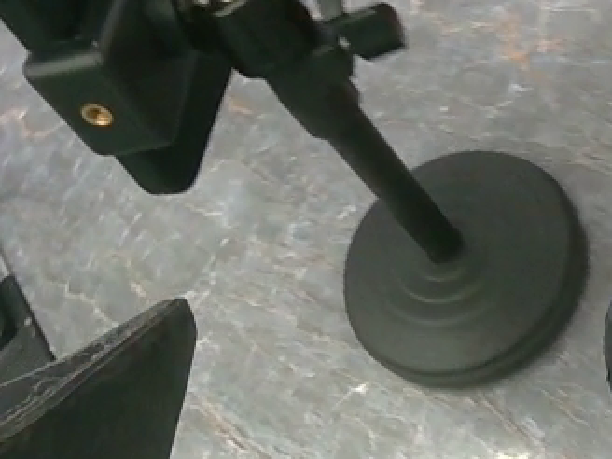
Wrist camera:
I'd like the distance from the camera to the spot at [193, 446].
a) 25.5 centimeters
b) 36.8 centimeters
b
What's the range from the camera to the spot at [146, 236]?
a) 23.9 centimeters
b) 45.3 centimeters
b
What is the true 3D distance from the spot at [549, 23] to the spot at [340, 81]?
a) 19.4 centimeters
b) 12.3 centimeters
a
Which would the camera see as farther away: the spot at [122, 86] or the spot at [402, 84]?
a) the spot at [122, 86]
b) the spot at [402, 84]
b
